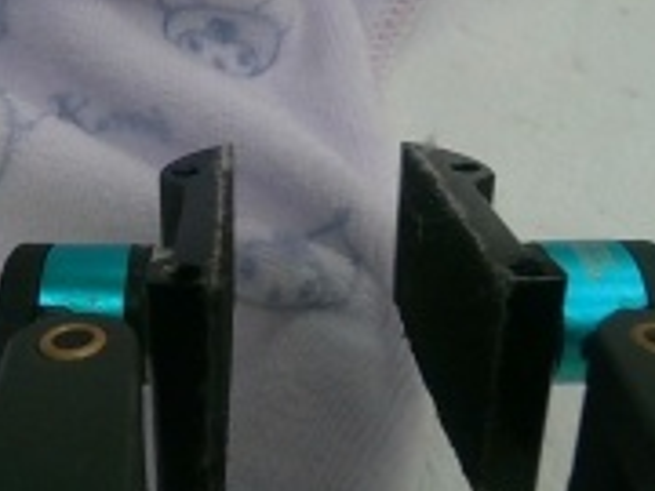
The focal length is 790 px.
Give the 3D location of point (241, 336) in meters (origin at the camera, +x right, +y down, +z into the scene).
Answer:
(-0.011, 0.012, 0.104)

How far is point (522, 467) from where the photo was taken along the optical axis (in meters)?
0.082

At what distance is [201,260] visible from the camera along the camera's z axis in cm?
7.5

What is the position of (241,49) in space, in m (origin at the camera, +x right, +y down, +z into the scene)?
(-0.015, -0.034, 0.135)

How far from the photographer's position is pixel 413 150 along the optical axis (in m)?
0.102

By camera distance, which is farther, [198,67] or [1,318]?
[198,67]

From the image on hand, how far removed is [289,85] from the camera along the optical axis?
0.132 m

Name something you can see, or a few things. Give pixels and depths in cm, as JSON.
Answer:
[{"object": "towel", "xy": [311, 140], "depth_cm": 12.1}]

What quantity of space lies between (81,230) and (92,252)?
0.108 ft

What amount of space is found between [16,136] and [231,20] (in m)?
0.045

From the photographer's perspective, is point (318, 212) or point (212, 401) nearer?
point (212, 401)

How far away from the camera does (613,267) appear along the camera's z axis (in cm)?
8.3

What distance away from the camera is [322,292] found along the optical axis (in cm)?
10.8

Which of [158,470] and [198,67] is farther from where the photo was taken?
[198,67]

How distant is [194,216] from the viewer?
83 mm

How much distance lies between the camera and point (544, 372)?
7.8 cm

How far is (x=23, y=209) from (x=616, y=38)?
12.8 cm

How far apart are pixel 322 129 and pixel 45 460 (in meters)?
0.079
